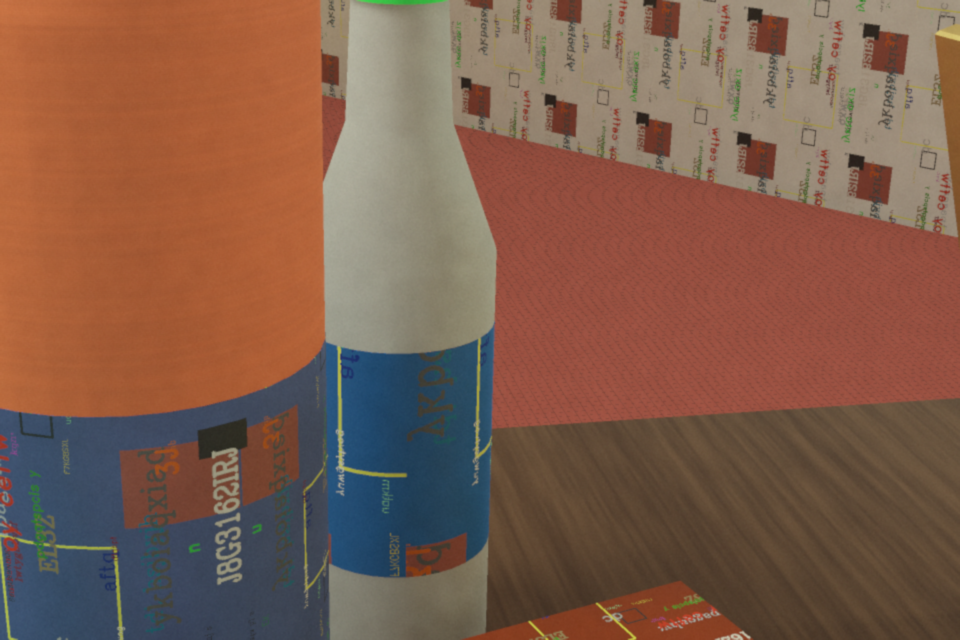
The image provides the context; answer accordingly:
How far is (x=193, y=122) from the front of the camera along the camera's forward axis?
11.09 inches

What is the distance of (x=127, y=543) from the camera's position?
12.06 inches

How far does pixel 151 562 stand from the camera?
0.309m

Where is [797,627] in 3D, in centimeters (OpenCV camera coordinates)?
(11.0, 10.6, 51.7)

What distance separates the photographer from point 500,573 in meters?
0.547

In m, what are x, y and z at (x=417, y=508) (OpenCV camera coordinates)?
(-0.019, 0.058, 0.457)

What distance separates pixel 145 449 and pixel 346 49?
13.128ft

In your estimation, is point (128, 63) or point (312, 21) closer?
point (128, 63)

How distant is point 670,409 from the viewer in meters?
2.276

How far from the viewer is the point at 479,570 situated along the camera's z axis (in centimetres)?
48.3

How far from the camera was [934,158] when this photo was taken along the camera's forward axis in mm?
3140

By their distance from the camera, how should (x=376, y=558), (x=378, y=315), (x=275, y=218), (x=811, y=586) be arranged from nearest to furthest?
(x=275, y=218)
(x=378, y=315)
(x=376, y=558)
(x=811, y=586)

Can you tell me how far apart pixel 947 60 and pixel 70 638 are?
29.0 centimetres

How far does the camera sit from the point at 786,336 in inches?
101.53

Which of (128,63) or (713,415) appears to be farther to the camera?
(713,415)

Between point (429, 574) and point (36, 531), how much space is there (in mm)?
181

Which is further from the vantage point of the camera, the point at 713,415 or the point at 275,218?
the point at 713,415

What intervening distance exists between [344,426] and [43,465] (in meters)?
0.157

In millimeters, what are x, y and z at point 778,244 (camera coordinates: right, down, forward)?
(614, -155, 3074)

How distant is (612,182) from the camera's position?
11.471 feet

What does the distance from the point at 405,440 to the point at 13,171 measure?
0.192 meters

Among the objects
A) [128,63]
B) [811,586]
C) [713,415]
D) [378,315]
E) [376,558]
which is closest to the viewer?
[128,63]

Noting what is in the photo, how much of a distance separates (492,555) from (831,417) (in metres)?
0.205
